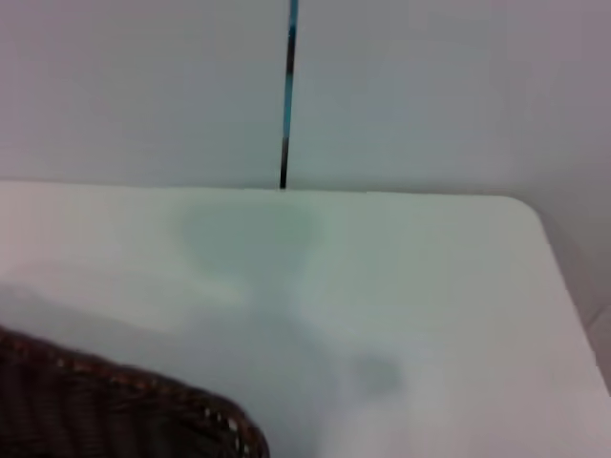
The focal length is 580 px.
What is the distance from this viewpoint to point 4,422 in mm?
384

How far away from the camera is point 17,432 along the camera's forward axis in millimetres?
385

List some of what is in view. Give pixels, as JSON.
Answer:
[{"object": "brown basket", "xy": [115, 400]}]
